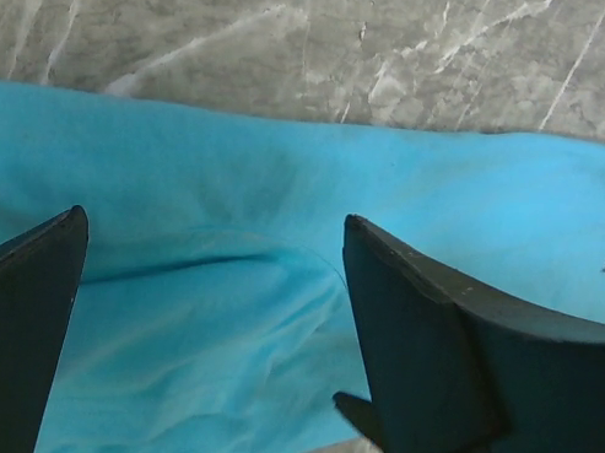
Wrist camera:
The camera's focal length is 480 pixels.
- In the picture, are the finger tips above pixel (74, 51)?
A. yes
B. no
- B. no
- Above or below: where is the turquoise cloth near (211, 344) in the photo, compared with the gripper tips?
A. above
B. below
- B. below
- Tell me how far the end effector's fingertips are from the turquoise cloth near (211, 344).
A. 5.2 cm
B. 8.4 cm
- B. 8.4 cm
